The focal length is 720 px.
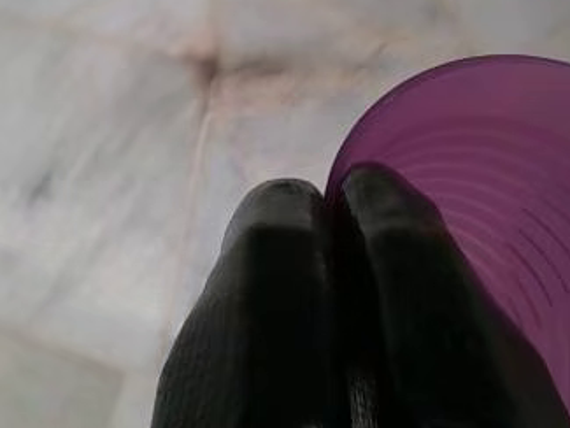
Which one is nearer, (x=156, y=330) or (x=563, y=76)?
(x=563, y=76)

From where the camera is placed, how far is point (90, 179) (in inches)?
30.07

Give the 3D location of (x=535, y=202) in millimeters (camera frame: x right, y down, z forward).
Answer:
(46, -2, 133)

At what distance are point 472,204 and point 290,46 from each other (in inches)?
23.19

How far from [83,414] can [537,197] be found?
0.75 metres

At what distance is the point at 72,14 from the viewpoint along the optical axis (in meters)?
0.76

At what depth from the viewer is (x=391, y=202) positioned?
0.269ft

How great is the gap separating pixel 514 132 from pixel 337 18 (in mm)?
582

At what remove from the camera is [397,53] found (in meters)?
0.68

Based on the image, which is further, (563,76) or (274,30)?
(274,30)

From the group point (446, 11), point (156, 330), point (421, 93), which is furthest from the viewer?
point (156, 330)

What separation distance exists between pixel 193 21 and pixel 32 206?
27.1 centimetres

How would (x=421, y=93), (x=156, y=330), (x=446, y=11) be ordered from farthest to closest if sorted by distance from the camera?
(x=156, y=330)
(x=446, y=11)
(x=421, y=93)

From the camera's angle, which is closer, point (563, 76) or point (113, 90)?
point (563, 76)

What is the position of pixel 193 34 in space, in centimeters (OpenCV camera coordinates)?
(-9.4, -18.6, 72.4)

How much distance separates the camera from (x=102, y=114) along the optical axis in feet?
2.48

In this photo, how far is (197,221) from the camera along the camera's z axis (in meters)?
0.74

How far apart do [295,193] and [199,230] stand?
25.92 inches

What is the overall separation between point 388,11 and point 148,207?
31.6 cm

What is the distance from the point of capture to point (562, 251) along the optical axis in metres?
0.13

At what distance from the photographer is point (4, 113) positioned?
0.79 meters

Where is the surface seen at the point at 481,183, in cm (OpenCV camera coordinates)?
(3.6, -0.6, 13.2)

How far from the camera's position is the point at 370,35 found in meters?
0.68
